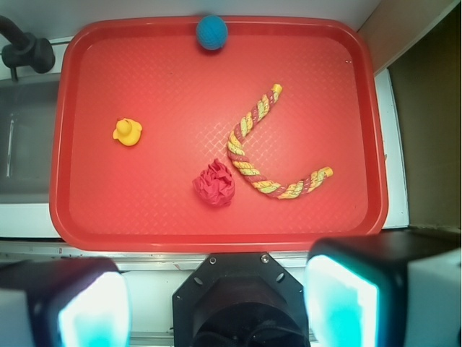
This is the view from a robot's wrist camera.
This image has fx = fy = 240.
[request] Grasp planning: width of the blue ball (cm)? Format: JSON
[reply] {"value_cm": 4.1}
[request] how far between the tray located at column 144, row 216 and the blue ball located at column 211, row 31
Report lengths in cm. Format: JSON
[reply] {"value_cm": 25.3}
[request] How much length does the tray have (cm)? Format: JSON
[reply] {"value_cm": 42.1}
[request] Depth of the tray from the viewer (cm)? Format: JSON
[reply] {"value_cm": 29.7}
